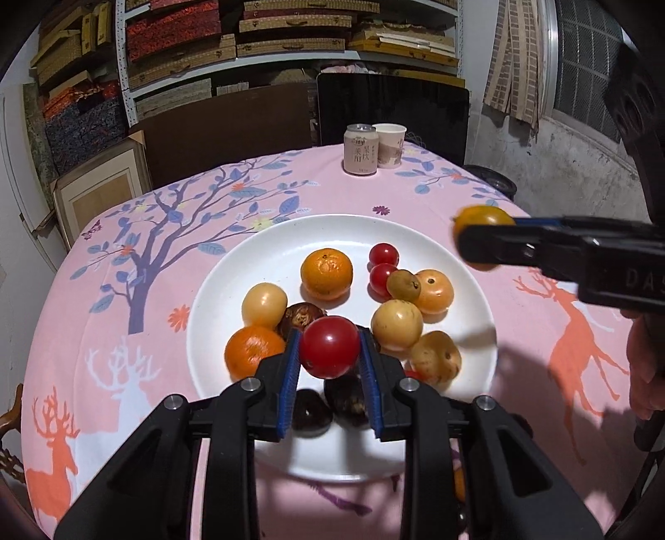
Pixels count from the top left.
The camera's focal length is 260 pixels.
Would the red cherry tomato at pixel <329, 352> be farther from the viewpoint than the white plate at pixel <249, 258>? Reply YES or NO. NO
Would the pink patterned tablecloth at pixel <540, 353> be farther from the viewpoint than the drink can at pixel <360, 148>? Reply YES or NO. NO
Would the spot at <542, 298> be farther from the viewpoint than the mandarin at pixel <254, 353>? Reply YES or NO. YES
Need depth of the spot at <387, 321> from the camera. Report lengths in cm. It's 18.0 centimetres away.
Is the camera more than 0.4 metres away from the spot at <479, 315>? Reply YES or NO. NO
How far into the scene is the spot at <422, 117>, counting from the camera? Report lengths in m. That's 1.191 metres.
